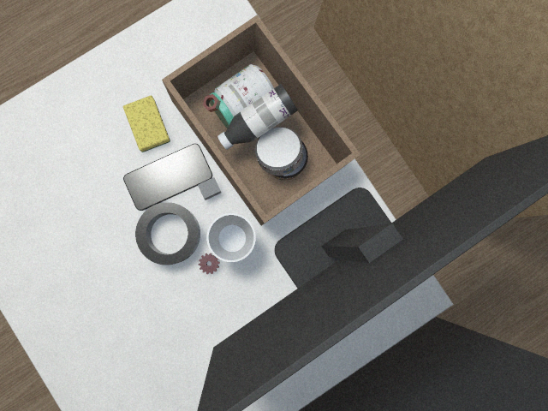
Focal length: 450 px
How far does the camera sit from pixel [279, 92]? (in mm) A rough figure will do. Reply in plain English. The camera is 761mm from pixel [279, 92].
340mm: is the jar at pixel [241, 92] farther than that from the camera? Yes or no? yes
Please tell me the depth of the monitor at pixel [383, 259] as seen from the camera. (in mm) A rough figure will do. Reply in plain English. Maybe 576mm.
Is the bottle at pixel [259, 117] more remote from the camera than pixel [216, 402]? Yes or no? yes
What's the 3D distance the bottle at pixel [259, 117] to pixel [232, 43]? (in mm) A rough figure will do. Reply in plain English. Somewhere around 148mm.
